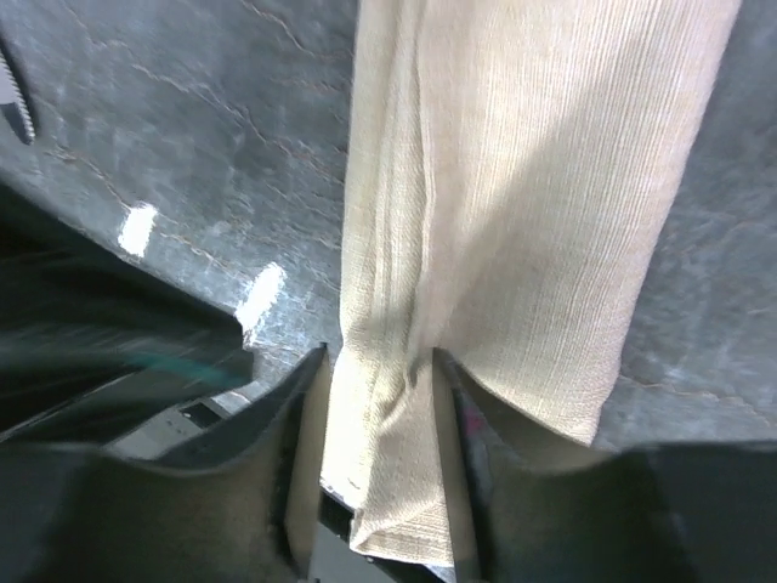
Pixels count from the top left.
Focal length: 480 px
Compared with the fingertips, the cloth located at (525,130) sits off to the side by 38 millimetres right.
